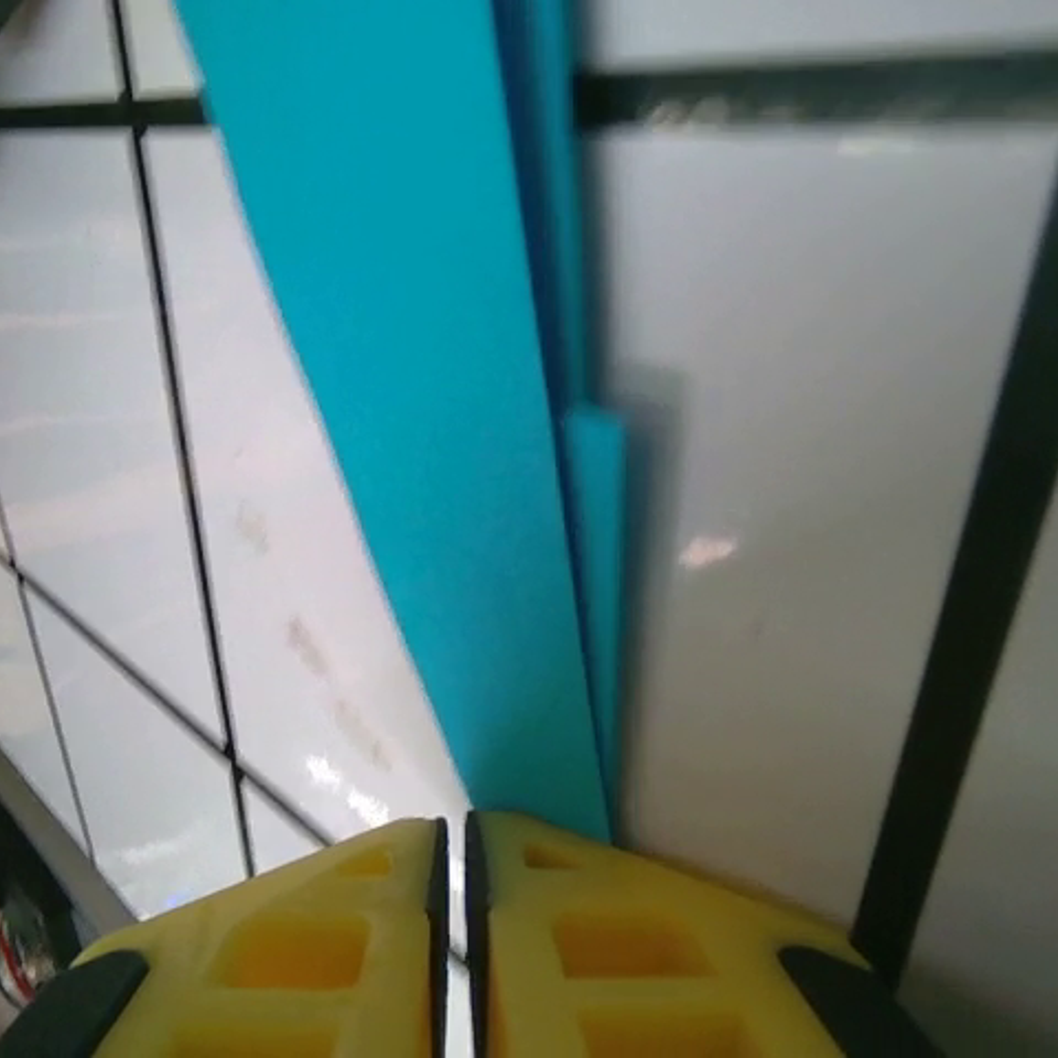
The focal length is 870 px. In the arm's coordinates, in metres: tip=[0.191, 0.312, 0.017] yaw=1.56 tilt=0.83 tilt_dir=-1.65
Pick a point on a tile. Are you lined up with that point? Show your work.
Tile: at (810, 292)
Spot straight below the gripper: (502, 829)
Offset right in the image: about 0.027 m
Offset up in the image: about 0.060 m
Image right, in the arm's axes = (cos(yaw), sin(yaw)) = (cos(1.56), sin(1.56)) = (0.011, 1.000)
Image up, in the arm's axes = (-sin(yaw), cos(yaw)) = (-1.000, 0.011)
Move = offset right * image right + offset up * image up = 0.027 * (0.011, 1.000) + 0.060 * (-1.000, 0.011) = (-0.060, 0.028) m
Goal = tip + move = (0.191, 0.312) + (-0.060, 0.028) = (0.131, 0.340) m
Length of the move = sqrt((-0.060)^2 + 0.028^2) = 0.066 m
Lined up (within 0.02 m)? 0.066 >= 0.02, so no
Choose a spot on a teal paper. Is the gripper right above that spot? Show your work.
Teal paper: at (360, 111)
Spot straight below the gripper: (502, 829)
Offset right in the image: about -0.007 m
Offset up in the image: about 0.072 m
Image right, in the arm's axes = (cos(yaw), sin(yaw)) = (cos(1.56), sin(1.56)) = (0.011, 1.000)
Image up, in the arm's axes = (-sin(yaw), cos(yaw)) = (-1.000, 0.011)
Move = offset right * image right + offset up * image up = -0.007 * (0.011, 1.000) + 0.072 * (-1.000, 0.011) = (-0.072, -0.006) m
Goal = tip + move = (0.191, 0.312) + (-0.072, -0.006) = (0.119, 0.306) m
Length of the move = sqrt((-0.072)^2 + (-0.006)^2) = 0.072 m
Lined up (within 0.02 m)? 0.072 >= 0.02, so no
